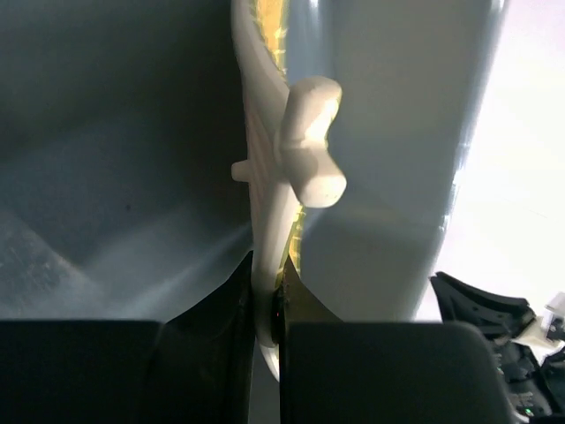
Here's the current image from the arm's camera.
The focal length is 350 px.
For this image, determine the depth of pixel (531, 402).
Answer: 450 mm.
So which is further, pixel (20, 316) or pixel (497, 278)?
Answer: Pixel (497, 278).
Pixel (228, 69) is less than 100 mm from camera, true? (Y/N)
Answer: N.
Give the 3D distance separating pixel (228, 69) and pixel (237, 210).
Answer: 104 mm.
How far from the camera would you say pixel (521, 131) is?
Answer: 577 mm.
Could you check which is nearer to the camera, pixel (237, 210) or pixel (222, 49)?
Answer: Pixel (222, 49).
Work out how far pixel (521, 131) is from pixel (222, 49).
Answer: 572 mm.
For the log: distance between pixel (531, 402) and pixel (20, 316)?
Answer: 569 mm.
